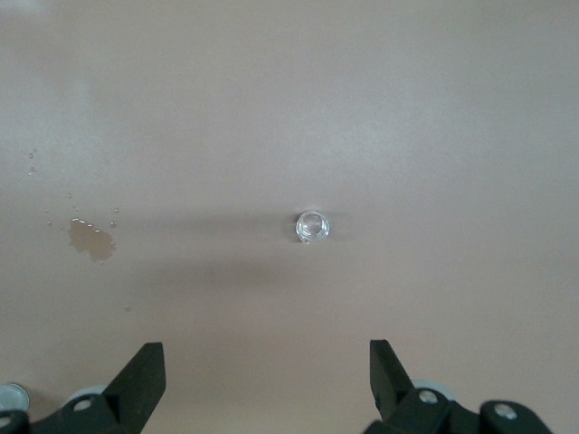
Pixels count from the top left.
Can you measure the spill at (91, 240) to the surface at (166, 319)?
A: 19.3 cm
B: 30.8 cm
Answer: A
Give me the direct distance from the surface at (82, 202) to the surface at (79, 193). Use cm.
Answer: 1.7 cm
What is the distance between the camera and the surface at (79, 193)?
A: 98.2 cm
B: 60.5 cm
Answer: B
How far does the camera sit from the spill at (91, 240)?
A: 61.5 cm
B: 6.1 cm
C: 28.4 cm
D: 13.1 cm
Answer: A
